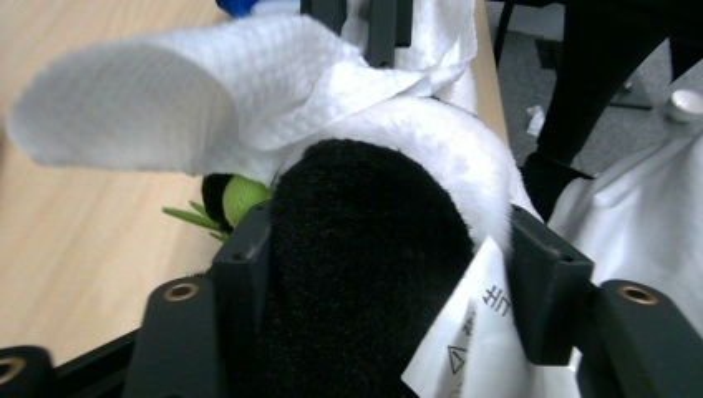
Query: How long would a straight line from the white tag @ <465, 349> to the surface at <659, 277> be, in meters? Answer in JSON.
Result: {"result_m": 0.27}
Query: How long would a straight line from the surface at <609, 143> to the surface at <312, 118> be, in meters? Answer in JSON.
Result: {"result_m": 1.32}
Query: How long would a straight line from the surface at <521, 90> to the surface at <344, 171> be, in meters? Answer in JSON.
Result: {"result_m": 1.35}
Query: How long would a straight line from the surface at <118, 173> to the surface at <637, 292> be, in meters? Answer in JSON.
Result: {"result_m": 0.29}
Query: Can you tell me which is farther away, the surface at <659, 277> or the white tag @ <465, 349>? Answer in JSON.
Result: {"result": "surface at <659, 277>"}
